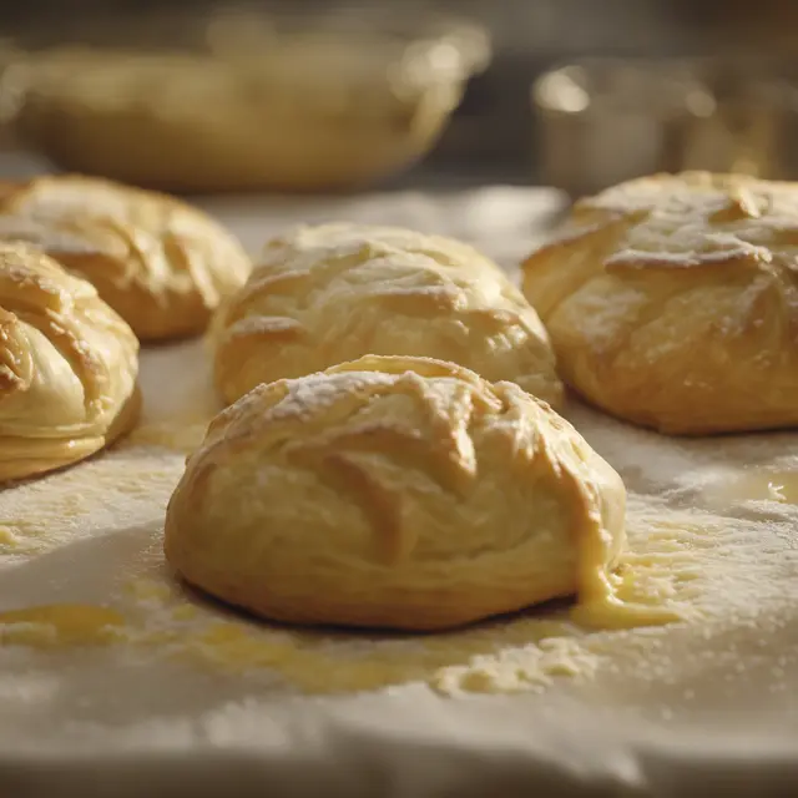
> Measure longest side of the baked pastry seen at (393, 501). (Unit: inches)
approximately 3.9 inches
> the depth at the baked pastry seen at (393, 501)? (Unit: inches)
approximately 15.1 inches
